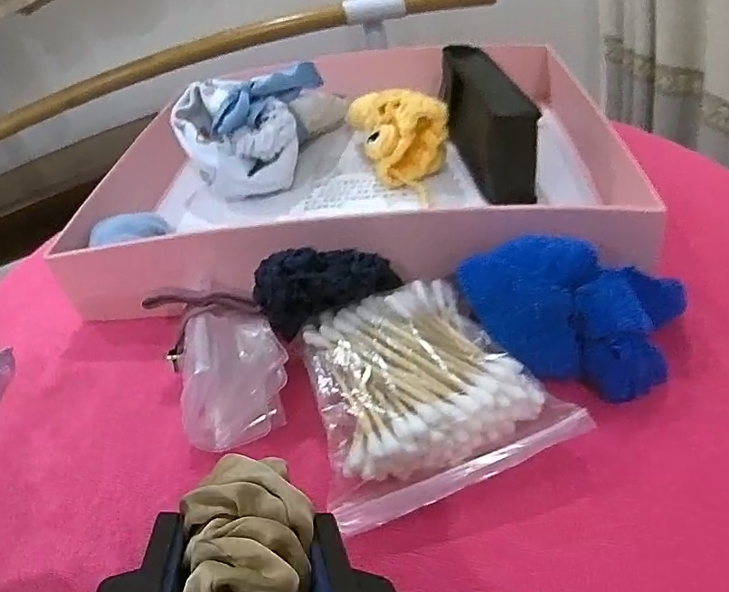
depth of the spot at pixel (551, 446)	18.4 cm
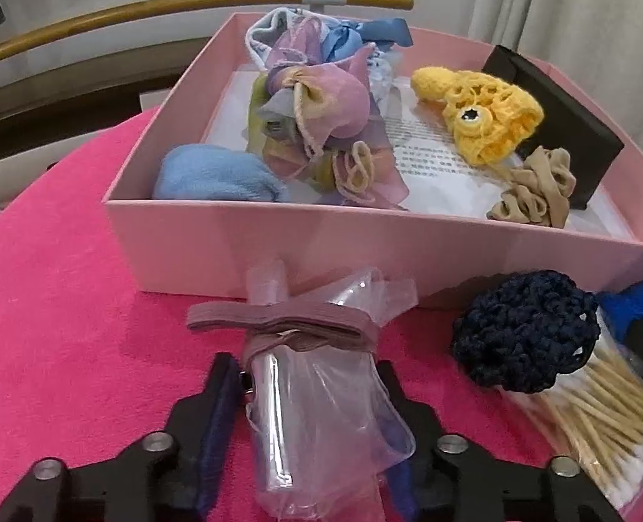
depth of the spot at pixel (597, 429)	10.0 cm
